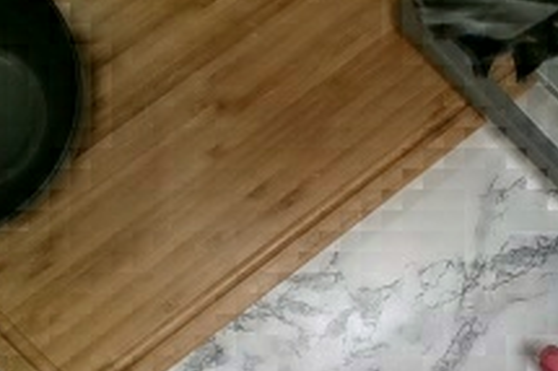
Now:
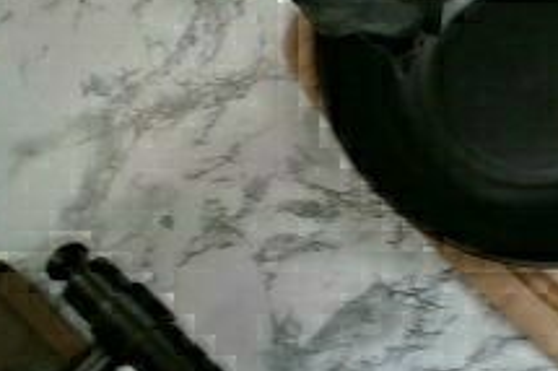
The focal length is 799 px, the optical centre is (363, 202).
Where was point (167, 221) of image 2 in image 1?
out of view
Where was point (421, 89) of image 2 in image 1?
out of view
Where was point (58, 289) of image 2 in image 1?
out of view
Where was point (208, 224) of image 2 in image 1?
out of view
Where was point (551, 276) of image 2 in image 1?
out of view
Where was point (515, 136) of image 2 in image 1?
out of view
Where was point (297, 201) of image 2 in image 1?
out of view
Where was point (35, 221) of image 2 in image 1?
out of view
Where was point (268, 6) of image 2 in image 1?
out of view
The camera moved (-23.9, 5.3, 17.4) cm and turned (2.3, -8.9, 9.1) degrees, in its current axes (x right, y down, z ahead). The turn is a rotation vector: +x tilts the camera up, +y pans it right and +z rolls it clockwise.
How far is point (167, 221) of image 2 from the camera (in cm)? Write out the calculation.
Match in image 1: out of view, so can't triangulate
Depth ≈ 38.5 cm
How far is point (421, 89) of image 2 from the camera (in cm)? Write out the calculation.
Match in image 1: out of view, so can't triangulate
Depth ≈ 35.1 cm
